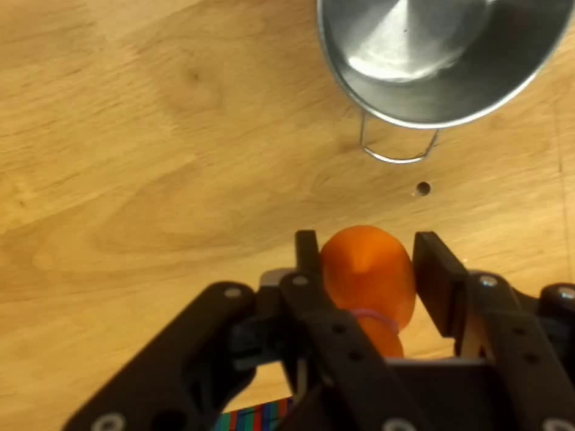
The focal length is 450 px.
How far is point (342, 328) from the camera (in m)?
0.097
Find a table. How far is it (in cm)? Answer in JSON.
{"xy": [74, 144], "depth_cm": 26.5}
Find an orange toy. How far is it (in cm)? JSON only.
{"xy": [369, 276], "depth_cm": 14.4}
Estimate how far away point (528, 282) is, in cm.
31.1
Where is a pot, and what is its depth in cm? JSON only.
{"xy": [444, 109], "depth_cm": 19.5}
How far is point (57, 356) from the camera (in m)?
0.355
